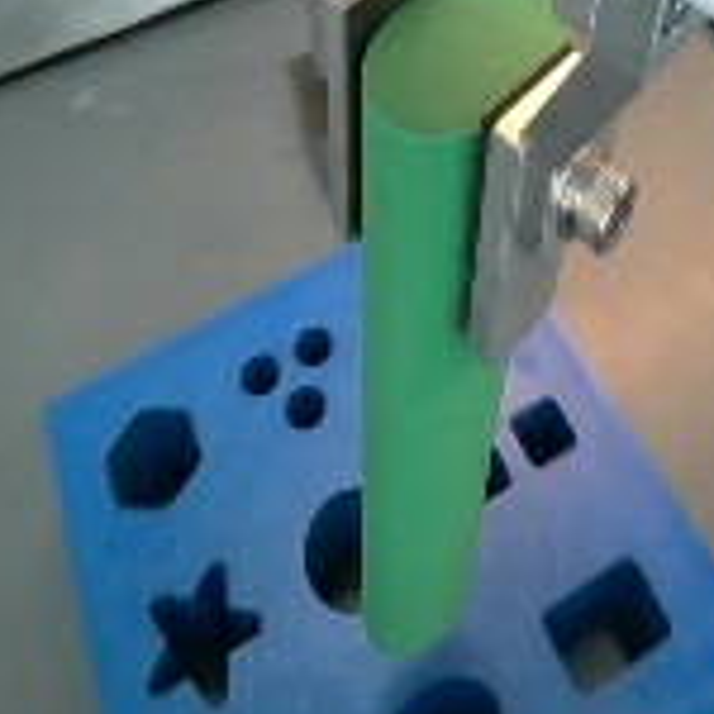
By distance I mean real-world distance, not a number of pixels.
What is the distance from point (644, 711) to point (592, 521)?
0.194ft

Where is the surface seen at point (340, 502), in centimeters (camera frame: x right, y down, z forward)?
(-0.7, 4.6, 31.6)

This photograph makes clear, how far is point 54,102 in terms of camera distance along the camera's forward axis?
540mm

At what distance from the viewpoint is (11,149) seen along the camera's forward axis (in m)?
0.519

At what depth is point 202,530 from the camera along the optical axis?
310mm

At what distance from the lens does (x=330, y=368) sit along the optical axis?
34.3cm

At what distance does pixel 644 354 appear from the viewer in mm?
392

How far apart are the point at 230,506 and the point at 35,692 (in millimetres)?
114

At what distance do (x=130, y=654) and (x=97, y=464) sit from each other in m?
0.072

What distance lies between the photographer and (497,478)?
326 millimetres

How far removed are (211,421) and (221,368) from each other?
0.022 metres

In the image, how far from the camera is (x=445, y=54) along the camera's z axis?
0.426ft

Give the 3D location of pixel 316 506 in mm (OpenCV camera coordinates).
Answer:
(-16, 47, 310)

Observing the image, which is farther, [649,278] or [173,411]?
[649,278]

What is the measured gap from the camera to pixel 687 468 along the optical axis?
0.357 m

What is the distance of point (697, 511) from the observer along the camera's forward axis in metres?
0.346

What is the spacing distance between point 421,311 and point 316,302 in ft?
0.711

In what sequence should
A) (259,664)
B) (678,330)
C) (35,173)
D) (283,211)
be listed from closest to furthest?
(259,664)
(678,330)
(283,211)
(35,173)

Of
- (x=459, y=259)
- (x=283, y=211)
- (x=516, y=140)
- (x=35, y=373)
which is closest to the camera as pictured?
(x=516, y=140)

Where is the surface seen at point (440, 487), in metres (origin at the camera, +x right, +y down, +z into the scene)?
(0.021, 0.024, 0.181)

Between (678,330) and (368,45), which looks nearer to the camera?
(368,45)

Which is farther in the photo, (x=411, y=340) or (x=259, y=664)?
(x=259, y=664)

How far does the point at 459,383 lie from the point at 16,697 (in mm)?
268
